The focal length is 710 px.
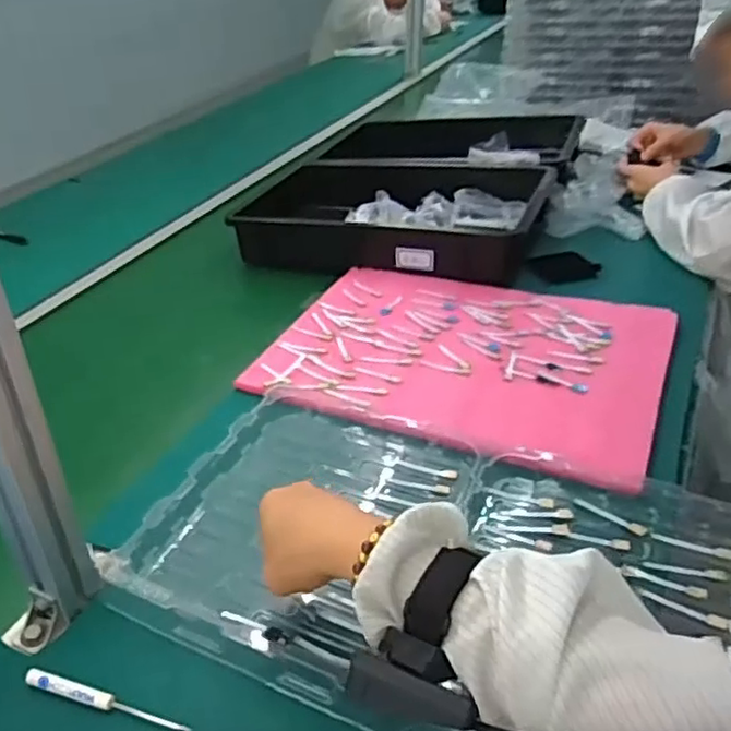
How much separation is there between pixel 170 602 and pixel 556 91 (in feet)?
4.746

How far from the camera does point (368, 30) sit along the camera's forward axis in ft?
8.777

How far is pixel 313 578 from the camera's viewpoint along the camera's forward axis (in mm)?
446

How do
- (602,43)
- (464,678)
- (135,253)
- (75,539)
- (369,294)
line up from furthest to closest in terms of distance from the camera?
(602,43)
(135,253)
(369,294)
(75,539)
(464,678)

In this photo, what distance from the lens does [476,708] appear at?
0.371 meters

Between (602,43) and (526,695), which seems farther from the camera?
(602,43)

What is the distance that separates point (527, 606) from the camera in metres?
0.364

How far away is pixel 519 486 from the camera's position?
655 millimetres

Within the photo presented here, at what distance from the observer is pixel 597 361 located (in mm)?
838

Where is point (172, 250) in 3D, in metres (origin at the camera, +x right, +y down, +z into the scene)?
(-0.301, -0.174, 1.095)

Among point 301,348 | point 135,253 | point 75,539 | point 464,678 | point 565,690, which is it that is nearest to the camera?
point 565,690

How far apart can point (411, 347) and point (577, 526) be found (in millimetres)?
298

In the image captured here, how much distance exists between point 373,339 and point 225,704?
487mm

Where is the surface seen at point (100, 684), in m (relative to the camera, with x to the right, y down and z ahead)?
(-0.189, 0.229, 0.469)

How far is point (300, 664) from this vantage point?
18.96 inches

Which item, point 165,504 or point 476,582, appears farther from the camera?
point 165,504

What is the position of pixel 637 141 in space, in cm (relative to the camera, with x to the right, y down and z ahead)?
(44.4, -36.6, 132.4)

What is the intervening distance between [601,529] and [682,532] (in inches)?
2.66

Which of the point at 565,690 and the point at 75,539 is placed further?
the point at 75,539

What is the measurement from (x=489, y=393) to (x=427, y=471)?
14.5 cm

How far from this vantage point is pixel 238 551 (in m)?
0.602

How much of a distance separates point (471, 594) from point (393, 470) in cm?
29.8

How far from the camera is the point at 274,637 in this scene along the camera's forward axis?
0.515 m
